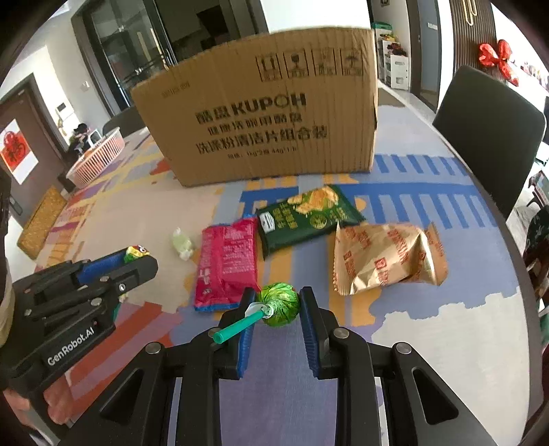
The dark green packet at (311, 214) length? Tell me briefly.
around 8.3 cm
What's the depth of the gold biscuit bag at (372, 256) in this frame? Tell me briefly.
Somewhere near 11.2 cm.
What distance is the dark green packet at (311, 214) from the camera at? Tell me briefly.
Somewhere near 17.1 cm.
